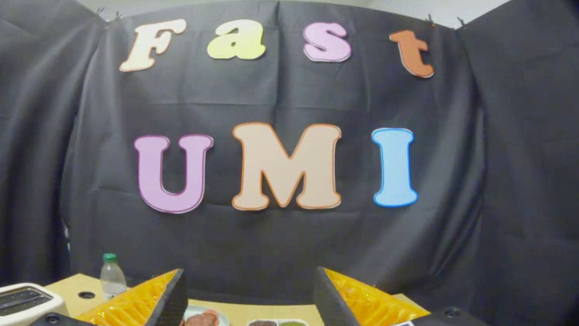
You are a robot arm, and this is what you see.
What distance is the point at [387, 9] from the camera at?
Answer:
approximately 1229 millimetres
Tell me the distance between the camera and the point at [459, 76].
Answer:
approximately 903 millimetres
Which is more close to camera, the point at [370, 21] or the point at [255, 217]?
Answer:
the point at [255, 217]
What distance separates the point at [389, 225] from the camera?
Answer:
approximately 825 millimetres
Distance of the point at [234, 90] from the lens?
Answer:
approximately 854 millimetres
What's the depth of the point at [194, 188] in this frame?
Answer:
approximately 798 millimetres
